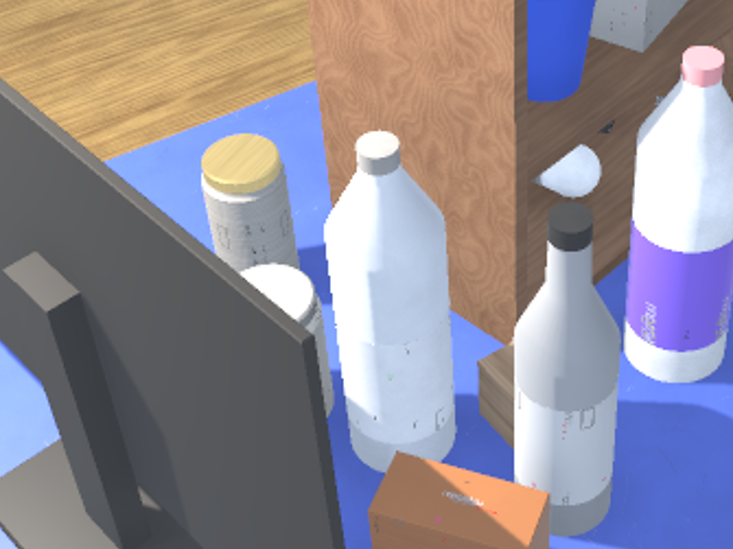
[request] From the camera's point of view, which is nearer: the box at (460, 532) or the bulb at (572, 173)?
[reply] the box
[request] What's the depth of the spot at (123, 484) in this frame in m?
[reply] 1.060m
[request] What distance separates the jar at (248, 202) from the camera in m?
[reply] 1.205m
[request] Depth reading at the spot at (38, 305) in m?
[reply] 0.924m
[request] Is the spot at (169, 99) nearer the camera than the spot at (716, 162), or is it the reverse?
[reply] the spot at (716, 162)
[request] How far away does the spot at (370, 156) sit from the point where this was shot in m?
[reply] 0.956m
[request] How far apart are the spot at (370, 156) and the jar at (248, 202) in real space, point to point in m?
[reply] 0.270m
